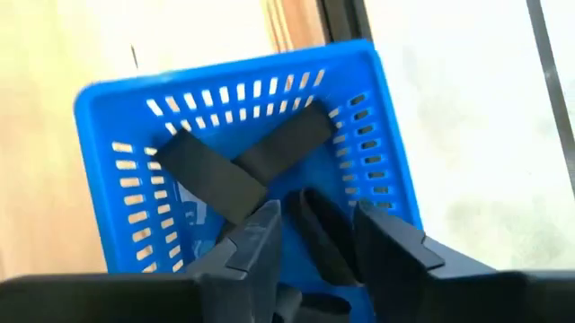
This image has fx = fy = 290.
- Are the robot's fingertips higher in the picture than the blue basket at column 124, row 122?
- No
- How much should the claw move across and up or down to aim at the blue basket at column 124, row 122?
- Left by 3.0 inches; up by 1.2 inches
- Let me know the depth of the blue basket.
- About 4.4 inches
